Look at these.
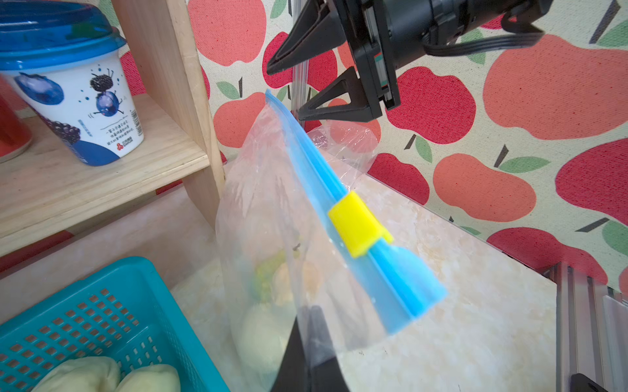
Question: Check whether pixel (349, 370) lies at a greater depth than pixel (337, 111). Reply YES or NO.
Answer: YES

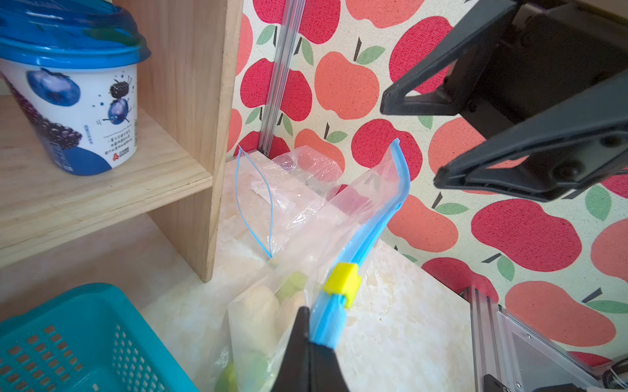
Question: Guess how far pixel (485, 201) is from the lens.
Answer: 493 mm

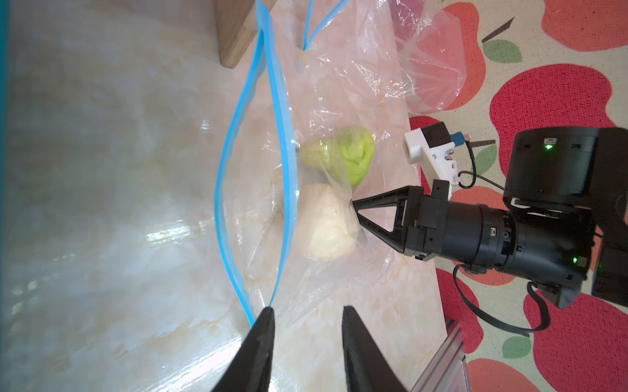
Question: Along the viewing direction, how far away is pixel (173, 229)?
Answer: 184 mm

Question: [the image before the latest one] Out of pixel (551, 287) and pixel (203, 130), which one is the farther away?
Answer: pixel (551, 287)

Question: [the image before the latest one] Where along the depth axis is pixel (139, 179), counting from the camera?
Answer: 205 mm

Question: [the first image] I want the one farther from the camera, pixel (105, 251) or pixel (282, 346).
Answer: pixel (105, 251)

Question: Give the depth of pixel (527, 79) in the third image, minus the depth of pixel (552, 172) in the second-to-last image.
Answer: 248 mm

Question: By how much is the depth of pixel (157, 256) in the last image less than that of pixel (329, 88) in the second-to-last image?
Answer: 420 mm

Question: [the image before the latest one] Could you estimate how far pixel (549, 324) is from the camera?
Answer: 519 mm

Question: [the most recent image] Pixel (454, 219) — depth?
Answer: 191 mm

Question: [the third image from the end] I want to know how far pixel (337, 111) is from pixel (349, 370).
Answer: 314 mm

